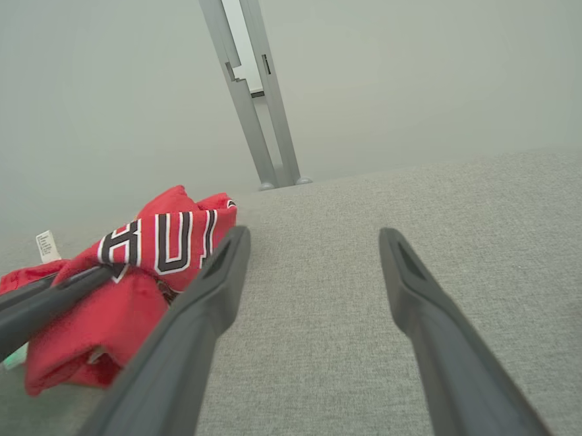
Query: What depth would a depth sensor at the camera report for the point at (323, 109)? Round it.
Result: The camera is separated from the point at (323, 109) by 65 cm.
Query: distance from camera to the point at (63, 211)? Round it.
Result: The point at (63, 211) appears at a camera distance of 84 cm.
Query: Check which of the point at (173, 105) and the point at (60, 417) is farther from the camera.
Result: Depth comparison of the point at (173, 105) and the point at (60, 417): the farther is the point at (173, 105).
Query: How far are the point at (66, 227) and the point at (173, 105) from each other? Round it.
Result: The vector from the point at (66, 227) to the point at (173, 105) has a length of 33 cm.
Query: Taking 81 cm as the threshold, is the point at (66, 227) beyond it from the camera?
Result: no
